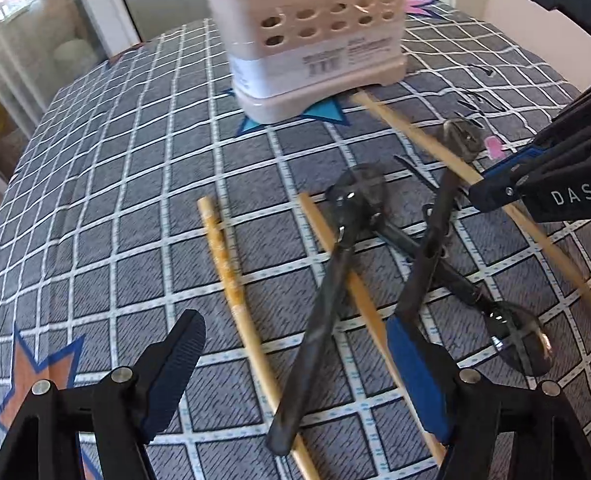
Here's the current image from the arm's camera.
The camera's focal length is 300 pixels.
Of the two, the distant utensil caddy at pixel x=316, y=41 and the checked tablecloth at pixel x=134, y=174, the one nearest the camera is the distant utensil caddy.
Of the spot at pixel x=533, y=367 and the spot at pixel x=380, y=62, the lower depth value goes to the spot at pixel x=533, y=367.
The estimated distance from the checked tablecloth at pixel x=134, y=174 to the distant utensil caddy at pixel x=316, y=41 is 18 centimetres.
